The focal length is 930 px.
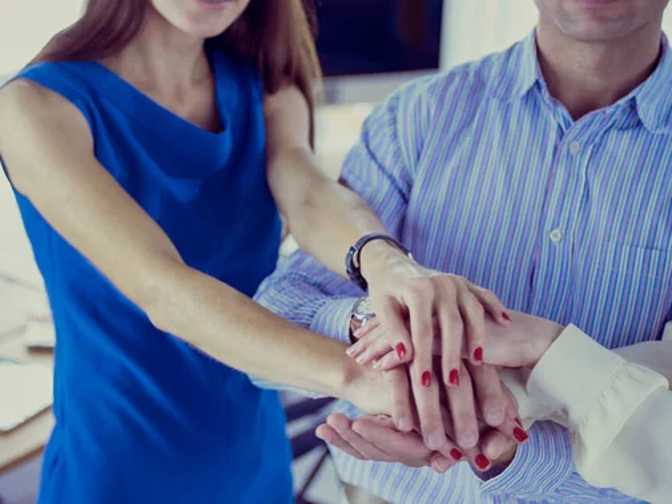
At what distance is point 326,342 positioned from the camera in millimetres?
1083

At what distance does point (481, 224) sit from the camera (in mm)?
1302

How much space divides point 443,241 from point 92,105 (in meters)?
0.51

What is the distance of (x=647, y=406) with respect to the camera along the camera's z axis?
104 centimetres

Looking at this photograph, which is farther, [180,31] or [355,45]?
[355,45]

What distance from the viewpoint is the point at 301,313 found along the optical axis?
126 cm

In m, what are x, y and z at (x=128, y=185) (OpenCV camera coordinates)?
(-0.28, -0.09, 1.25)

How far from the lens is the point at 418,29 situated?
8.47 feet

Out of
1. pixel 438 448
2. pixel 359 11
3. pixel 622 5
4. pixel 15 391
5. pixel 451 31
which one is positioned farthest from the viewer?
pixel 451 31

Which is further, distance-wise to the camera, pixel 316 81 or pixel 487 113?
pixel 316 81

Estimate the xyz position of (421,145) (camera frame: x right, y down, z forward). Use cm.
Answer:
(12, -15, 134)

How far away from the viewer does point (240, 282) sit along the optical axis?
1354 mm

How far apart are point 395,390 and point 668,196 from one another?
0.50 m

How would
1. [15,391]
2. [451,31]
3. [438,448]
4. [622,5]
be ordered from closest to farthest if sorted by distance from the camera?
1. [438,448]
2. [622,5]
3. [15,391]
4. [451,31]

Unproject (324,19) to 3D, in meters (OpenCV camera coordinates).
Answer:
(-0.03, -0.59, 2.38)

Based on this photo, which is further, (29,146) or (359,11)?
(359,11)

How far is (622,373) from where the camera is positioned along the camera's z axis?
1046mm

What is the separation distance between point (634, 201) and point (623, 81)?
0.17 meters

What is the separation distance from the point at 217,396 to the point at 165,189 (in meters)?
0.30

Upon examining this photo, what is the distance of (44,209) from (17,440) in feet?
1.60

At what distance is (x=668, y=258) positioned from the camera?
1232 mm

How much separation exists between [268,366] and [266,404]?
0.38 meters

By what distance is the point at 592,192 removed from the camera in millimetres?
1267
